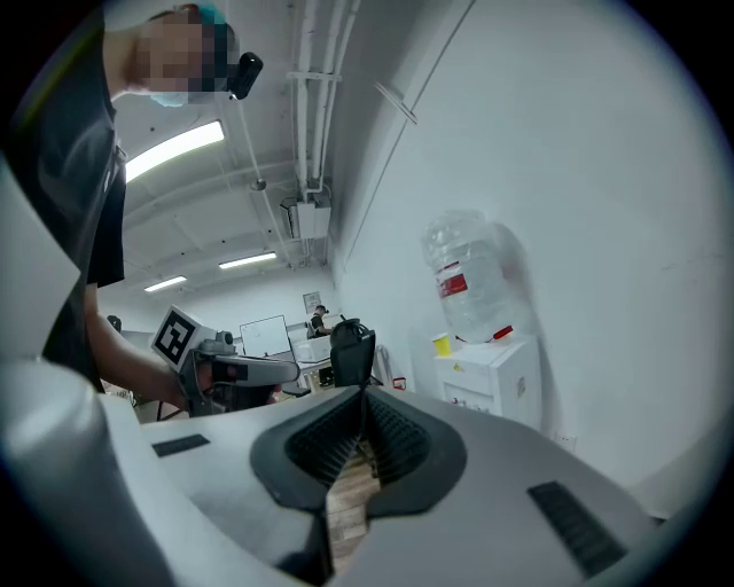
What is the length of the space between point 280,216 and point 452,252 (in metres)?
3.17

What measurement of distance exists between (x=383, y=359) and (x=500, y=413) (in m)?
1.63

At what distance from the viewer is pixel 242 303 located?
3939 millimetres

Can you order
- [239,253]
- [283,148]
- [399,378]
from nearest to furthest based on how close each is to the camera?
[399,378], [283,148], [239,253]

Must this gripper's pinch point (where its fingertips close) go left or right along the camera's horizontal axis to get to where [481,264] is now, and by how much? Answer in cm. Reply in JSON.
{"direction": "right", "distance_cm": 37.1}

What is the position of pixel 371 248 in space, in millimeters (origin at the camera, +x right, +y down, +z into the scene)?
(39, -554, 1793)

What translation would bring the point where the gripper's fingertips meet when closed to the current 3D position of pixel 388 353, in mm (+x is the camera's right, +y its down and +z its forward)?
(250, 569, 1856)

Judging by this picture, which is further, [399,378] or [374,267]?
[374,267]

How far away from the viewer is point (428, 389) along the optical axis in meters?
1.27

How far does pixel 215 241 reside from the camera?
2761 millimetres

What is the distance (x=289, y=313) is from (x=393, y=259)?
3.69 meters

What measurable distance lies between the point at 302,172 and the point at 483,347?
215.6cm

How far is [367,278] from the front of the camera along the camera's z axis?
2.10 meters

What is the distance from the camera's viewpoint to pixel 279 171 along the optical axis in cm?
196.8

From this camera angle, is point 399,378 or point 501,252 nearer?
point 501,252

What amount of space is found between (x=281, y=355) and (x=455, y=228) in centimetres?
424.3

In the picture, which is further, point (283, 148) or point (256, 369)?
point (283, 148)

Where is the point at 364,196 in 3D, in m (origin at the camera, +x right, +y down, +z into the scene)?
(-0.034, -1.075, 1.635)

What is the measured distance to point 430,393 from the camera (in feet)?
4.09

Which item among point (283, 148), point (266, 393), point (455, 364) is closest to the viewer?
point (266, 393)

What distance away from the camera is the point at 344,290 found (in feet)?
11.69

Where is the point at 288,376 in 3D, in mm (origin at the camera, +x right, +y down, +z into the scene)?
(-96, 93, 191)

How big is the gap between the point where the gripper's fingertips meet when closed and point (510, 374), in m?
0.54

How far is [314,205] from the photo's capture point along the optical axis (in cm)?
225.4

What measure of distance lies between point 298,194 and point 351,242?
1.08 metres

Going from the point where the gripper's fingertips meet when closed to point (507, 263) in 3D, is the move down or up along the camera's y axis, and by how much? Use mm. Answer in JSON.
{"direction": "up", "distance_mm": 195}

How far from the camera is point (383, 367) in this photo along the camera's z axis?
1941 millimetres
